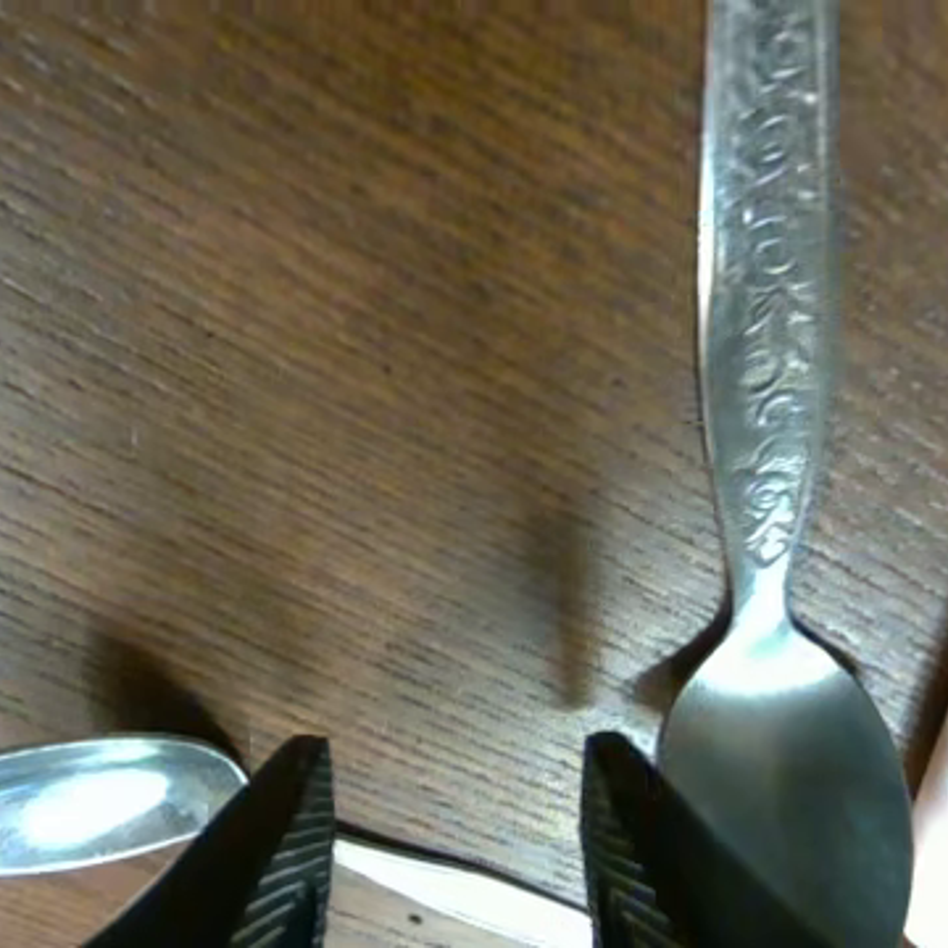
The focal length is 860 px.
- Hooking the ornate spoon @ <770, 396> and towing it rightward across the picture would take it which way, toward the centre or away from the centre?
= away from the centre
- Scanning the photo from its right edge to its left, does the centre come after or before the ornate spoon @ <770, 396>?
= after
